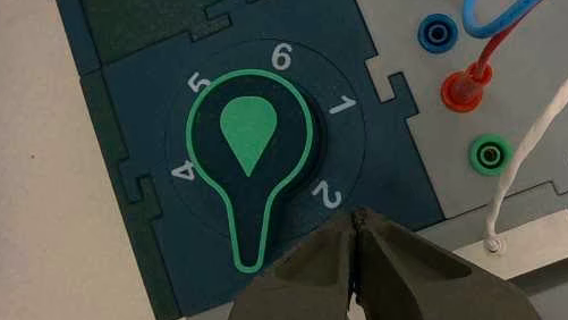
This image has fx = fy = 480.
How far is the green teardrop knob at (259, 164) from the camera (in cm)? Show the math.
Physical size ≈ 3.5 cm
Edge pixels: (210, 185), (313, 143)
Size in pixels = sqrt((313 - 210)^2 + (185 - 143)^2) = 111 px
Depth = focal length * physical size / size in pixels = 480 * 3.5 / 111 = 15.1 cm
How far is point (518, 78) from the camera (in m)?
0.164
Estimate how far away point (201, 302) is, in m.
0.171
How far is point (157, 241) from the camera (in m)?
0.175
